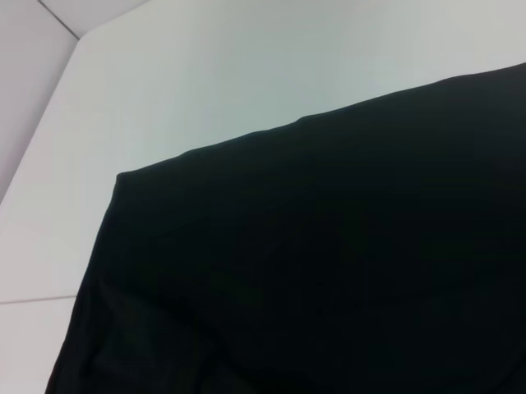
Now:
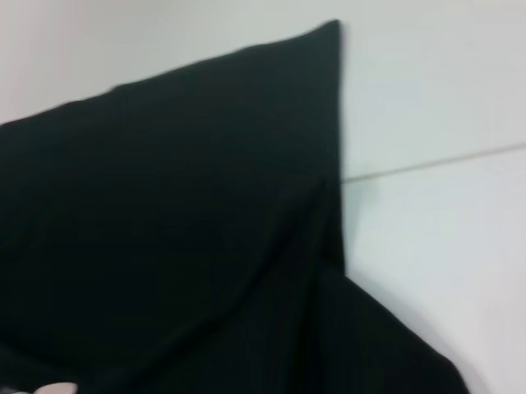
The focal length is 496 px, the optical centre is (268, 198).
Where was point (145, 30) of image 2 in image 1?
[326, 53]
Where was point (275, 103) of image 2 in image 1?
[503, 144]
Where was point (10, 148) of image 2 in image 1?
[206, 176]
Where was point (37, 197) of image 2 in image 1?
[245, 230]
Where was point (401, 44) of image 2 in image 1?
out of view
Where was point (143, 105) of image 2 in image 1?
[341, 138]
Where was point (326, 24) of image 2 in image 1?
out of view
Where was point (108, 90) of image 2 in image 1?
[299, 120]
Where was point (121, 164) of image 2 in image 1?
[328, 202]
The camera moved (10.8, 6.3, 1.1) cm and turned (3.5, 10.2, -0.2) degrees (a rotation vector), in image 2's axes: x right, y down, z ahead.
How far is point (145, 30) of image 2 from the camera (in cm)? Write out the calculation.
Same point in image 1: (326, 53)
Lens distortion: small
Corrected for the turn = (326, 53) rotated by (-3.5, -10.2, 0.2) degrees = (238, 86)
Shift in x = 238 - 145 = 93 px
Pixels from centre = 238 - 268 = -30 px
Depth = (focal length * move right - pixels from centre * move ahead) / shift = (496 * 10.8 - (-30) * 1.1) / 93 = (5356.8 - (-33)) / 93 = 5389.8 / 93 = 58.0 cm
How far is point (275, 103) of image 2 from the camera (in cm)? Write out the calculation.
Same point in image 1: (503, 144)
Lens distortion: small
Corrected for the turn = (503, 144) rotated by (-3.5, -10.2, 0.2) degrees = (402, 178)
Shift in x = 402 - 275 = 127 px
Pixels from centre = 402 - 268 = 134 px
Depth = (focal length * move right - pixels from centre * move ahead) / shift = (496 * 10.8 - 134 * 1.1) / 127 = (5356.8 - 147.4) / 127 = 5209.4 / 127 = 41.0 cm
